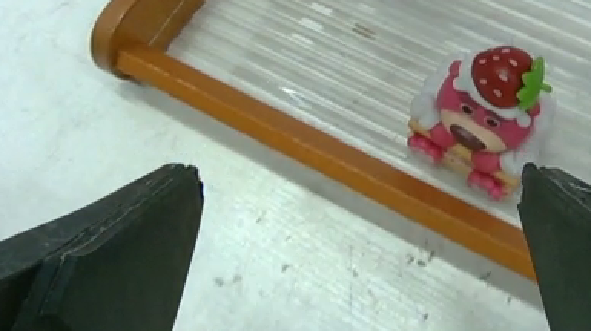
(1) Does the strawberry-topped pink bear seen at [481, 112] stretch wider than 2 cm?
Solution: Yep.
